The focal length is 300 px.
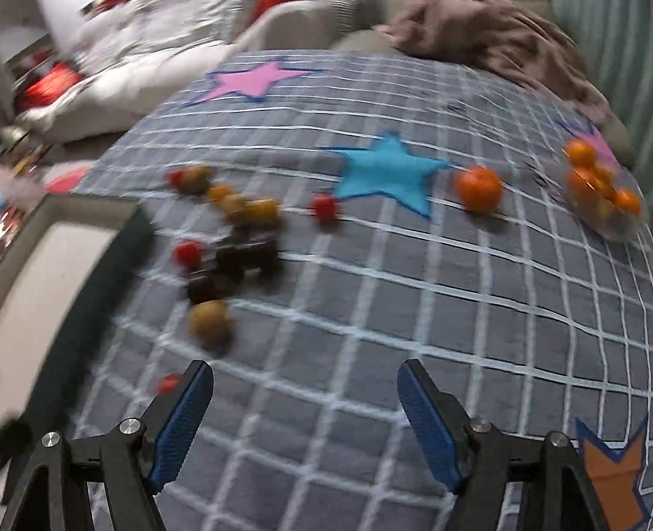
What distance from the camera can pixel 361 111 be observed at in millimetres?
329

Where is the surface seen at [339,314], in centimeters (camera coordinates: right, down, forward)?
(0.8, 3.0, 18.3)

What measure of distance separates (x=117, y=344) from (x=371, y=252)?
0.646ft

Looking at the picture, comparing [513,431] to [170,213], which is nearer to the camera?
[513,431]

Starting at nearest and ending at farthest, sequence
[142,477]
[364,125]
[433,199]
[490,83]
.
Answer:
[142,477] < [433,199] < [364,125] < [490,83]

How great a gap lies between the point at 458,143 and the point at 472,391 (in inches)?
9.78

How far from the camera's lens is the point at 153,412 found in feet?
0.238

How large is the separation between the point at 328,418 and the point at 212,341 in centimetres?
8.4

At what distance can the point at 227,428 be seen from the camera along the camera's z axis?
146mm

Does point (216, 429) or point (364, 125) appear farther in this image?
point (364, 125)

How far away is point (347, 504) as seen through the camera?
12.0 centimetres

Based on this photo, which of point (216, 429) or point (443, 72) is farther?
point (443, 72)

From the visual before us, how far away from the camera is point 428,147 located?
27.9cm

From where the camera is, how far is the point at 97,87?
1.098 m

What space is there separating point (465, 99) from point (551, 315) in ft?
1.067

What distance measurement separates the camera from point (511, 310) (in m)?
0.176

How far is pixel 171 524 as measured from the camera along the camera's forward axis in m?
0.108

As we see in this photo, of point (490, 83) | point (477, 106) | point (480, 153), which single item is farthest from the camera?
point (490, 83)

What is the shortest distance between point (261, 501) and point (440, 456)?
112 mm

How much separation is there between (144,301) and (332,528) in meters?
0.198

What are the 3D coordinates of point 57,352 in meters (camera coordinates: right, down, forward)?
(-0.188, 0.057, 0.141)

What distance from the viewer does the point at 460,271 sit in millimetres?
196

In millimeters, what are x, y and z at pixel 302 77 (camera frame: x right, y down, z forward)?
(-31, -301, 412)
